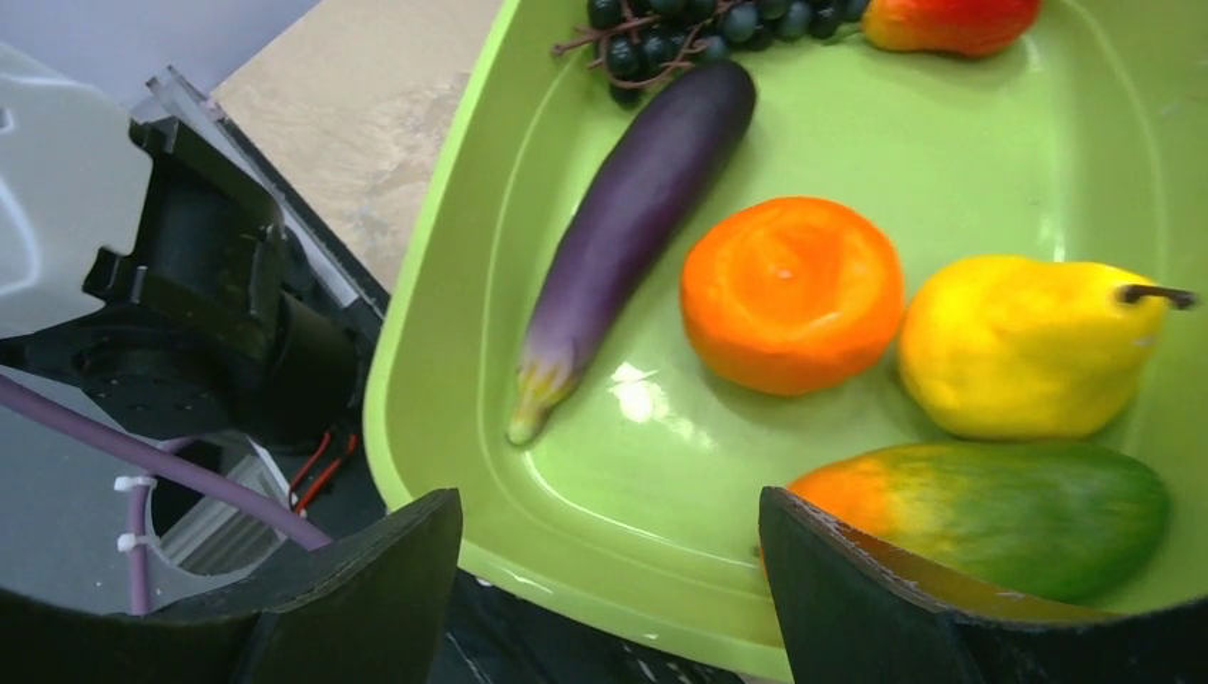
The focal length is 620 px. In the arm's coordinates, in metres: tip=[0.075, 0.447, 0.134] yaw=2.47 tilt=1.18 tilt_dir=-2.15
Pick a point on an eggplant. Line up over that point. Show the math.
Eggplant: at (673, 150)
Spot straight below the gripper: (670, 555)
Offset right in the image ≈ 0.015 m
Offset up in the image ≈ 0.173 m
Image right, in the arm's axes = (cos(yaw), sin(yaw)) = (cos(2.47), sin(2.47)) = (-0.783, 0.622)
Image up, in the arm's axes = (-sin(yaw), cos(yaw)) = (-0.622, -0.783)
Move = offset right * image right + offset up * image up = 0.015 * (-0.783, 0.622) + 0.173 * (-0.622, -0.783) = (-0.119, -0.126) m
Target = tip + move = (0.075, 0.447) + (-0.119, -0.126) = (-0.044, 0.321) m
Length of the move = sqrt((-0.119)^2 + (-0.126)^2) = 0.173 m
Lined up to begin with (within 0.02 m)? 0.173 >= 0.02, so no
